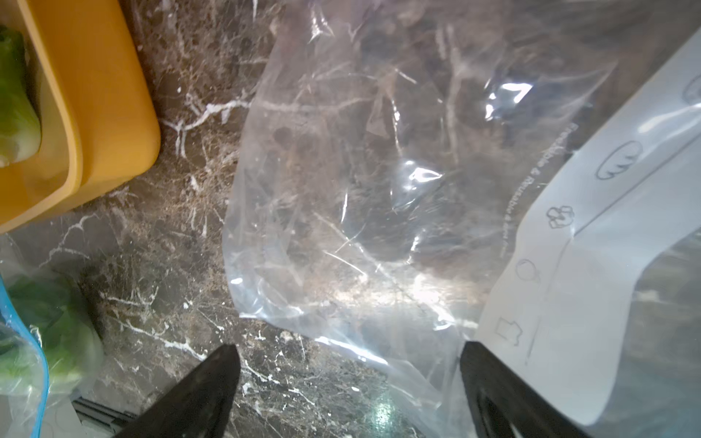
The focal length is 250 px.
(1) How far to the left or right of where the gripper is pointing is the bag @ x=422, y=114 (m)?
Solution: 0.042 m right.
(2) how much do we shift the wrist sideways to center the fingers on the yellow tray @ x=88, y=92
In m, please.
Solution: 0.190 m left.
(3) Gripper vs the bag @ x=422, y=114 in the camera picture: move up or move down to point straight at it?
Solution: Up.
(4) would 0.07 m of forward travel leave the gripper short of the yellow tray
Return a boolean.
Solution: True
